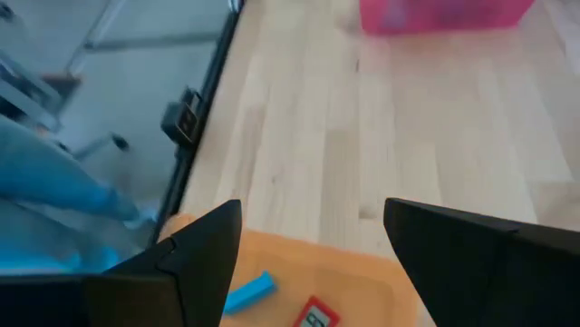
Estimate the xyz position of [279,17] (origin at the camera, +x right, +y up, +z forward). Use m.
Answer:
(-0.017, 0.281, 0.572)

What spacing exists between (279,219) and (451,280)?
30.3 centimetres

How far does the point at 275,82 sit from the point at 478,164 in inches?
12.42

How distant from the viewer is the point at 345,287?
1.036ft

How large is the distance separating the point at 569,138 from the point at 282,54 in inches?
16.48

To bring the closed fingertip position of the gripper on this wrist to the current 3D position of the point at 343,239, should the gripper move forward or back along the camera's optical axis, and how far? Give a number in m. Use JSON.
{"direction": "forward", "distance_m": 0.232}

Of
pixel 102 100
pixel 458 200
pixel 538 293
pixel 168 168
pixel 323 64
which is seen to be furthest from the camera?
pixel 102 100

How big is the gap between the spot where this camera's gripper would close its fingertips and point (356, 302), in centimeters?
24.3

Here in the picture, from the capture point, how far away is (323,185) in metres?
0.379

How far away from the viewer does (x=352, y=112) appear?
0.429 m

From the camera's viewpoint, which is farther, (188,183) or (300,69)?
(300,69)

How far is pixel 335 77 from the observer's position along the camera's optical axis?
46.7 centimetres

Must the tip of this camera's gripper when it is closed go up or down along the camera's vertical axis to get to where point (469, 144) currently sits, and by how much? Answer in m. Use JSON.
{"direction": "up", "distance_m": 0.041}

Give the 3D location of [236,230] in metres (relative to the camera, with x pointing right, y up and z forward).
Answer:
(-0.017, -0.023, 0.099)

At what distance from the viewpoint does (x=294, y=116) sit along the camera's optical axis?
0.443 meters

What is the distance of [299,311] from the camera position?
0.312 meters

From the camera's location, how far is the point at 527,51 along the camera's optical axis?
427 millimetres

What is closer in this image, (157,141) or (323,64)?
(323,64)

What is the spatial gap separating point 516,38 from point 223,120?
1.530ft

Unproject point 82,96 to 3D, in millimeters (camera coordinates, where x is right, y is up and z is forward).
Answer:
(-1384, 442, 1969)

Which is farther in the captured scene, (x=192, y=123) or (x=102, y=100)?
(x=102, y=100)

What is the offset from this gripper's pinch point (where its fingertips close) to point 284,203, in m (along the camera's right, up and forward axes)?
(-0.016, -0.033, 0.268)

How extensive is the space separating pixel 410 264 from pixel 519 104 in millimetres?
417

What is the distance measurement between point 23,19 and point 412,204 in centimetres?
377.1

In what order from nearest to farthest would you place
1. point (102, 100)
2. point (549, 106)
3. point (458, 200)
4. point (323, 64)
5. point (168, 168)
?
point (458, 200)
point (549, 106)
point (323, 64)
point (168, 168)
point (102, 100)

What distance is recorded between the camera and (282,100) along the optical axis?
46.4 centimetres

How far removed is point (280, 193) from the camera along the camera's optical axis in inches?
15.15
